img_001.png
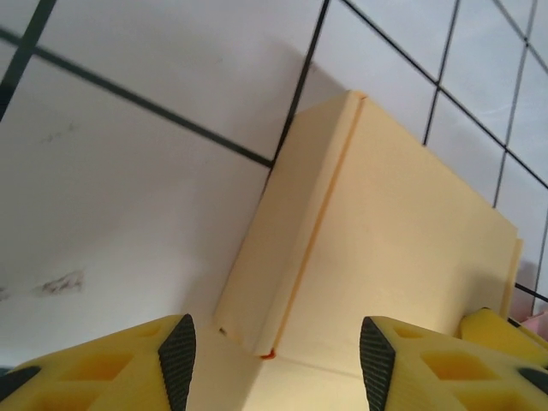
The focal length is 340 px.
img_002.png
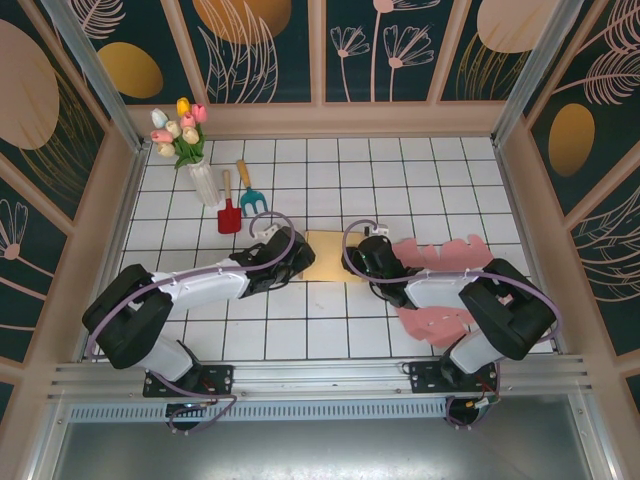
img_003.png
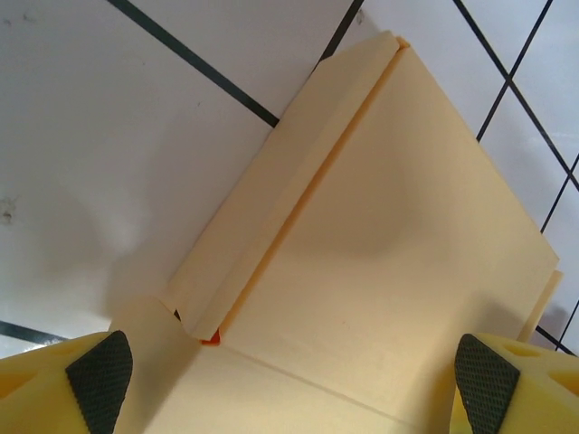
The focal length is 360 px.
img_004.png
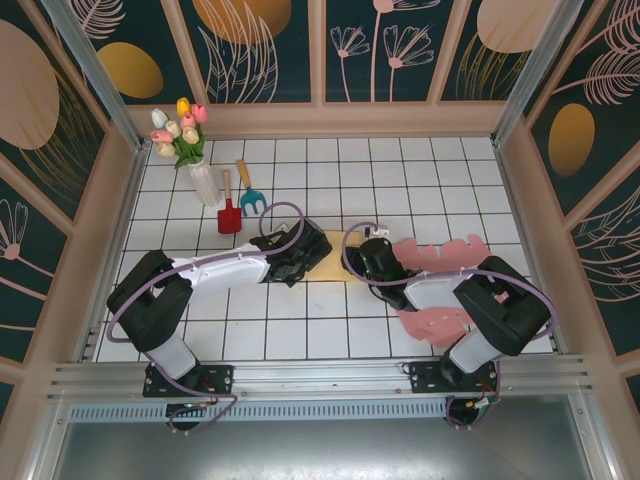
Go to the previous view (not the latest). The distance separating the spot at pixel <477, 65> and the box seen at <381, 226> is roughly 12cm.
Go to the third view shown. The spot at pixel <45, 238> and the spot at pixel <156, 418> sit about 6cm from each other.
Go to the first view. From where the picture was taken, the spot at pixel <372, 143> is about 13cm away.
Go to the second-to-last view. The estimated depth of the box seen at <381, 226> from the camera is 11cm.
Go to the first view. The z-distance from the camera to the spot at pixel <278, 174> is 15cm.
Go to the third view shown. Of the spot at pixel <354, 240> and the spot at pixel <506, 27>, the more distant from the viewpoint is the spot at pixel <506, 27>.
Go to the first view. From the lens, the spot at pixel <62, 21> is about 11cm away.
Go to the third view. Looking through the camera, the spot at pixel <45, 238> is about 11cm away.
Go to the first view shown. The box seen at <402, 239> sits 14cm from the camera.
